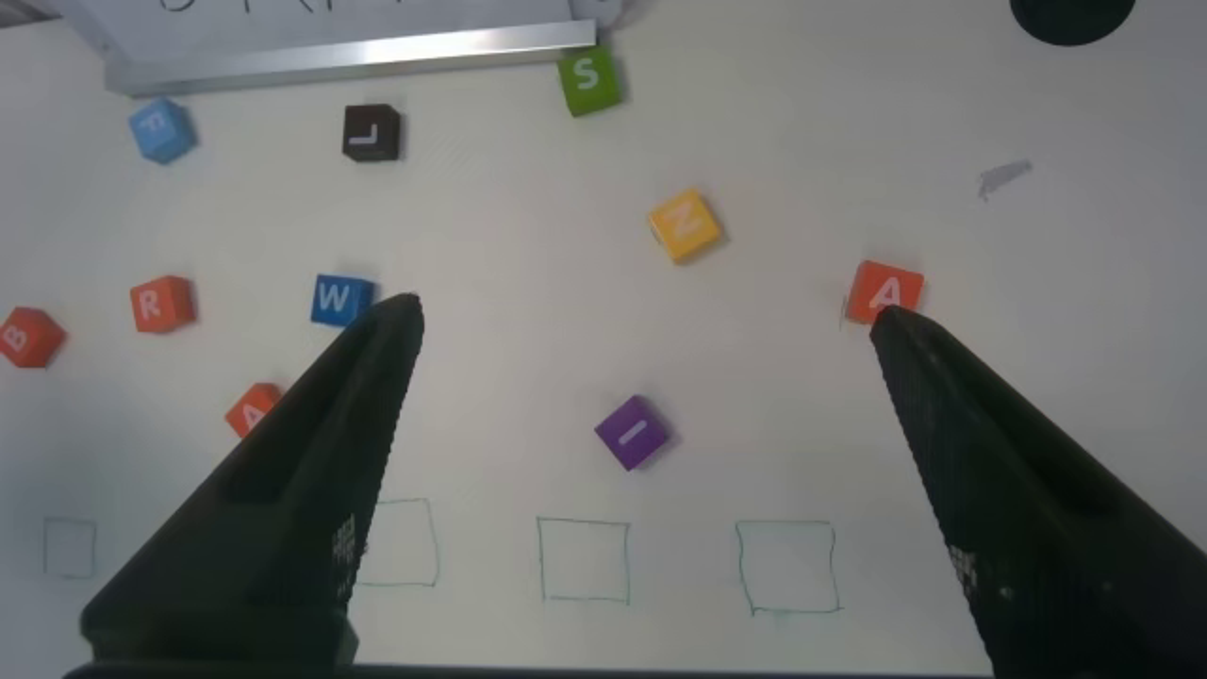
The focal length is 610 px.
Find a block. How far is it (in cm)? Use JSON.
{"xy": [161, 125], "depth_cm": 39.1}
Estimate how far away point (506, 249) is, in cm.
36.2
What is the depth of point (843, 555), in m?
0.319
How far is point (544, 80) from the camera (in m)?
0.365
